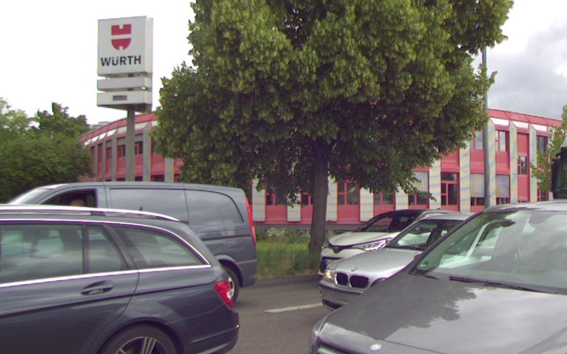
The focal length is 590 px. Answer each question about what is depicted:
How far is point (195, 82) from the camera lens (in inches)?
552

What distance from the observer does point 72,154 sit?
40.1 m

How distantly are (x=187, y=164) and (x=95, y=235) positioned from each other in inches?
493

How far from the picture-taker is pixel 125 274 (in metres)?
4.25

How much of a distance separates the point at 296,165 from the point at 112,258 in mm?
11447

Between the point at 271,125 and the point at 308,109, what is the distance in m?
1.18

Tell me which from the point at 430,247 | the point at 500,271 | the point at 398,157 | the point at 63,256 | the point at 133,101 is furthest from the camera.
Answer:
the point at 133,101

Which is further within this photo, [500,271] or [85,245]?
[500,271]

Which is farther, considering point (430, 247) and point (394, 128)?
point (394, 128)

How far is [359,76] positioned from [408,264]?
27.0 feet

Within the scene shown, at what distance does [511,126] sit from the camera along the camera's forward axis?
3732 cm

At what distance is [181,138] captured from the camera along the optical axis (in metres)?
14.4

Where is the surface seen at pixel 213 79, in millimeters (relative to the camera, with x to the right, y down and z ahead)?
(-1517, -2039, 12877)

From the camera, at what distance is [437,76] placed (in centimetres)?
1250

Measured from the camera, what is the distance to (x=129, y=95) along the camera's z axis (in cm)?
2237

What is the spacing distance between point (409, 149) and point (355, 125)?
10.9 ft

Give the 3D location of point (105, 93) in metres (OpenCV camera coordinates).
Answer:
(-6.72, -3.02, 22.66)

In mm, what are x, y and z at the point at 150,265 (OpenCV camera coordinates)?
(-997, 643, 4441)

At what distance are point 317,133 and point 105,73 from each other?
36.2 ft

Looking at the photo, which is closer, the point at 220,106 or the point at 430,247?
the point at 430,247

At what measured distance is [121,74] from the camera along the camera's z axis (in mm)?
23255

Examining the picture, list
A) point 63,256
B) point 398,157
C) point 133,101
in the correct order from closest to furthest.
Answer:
point 63,256, point 398,157, point 133,101

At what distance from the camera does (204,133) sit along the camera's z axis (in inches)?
561
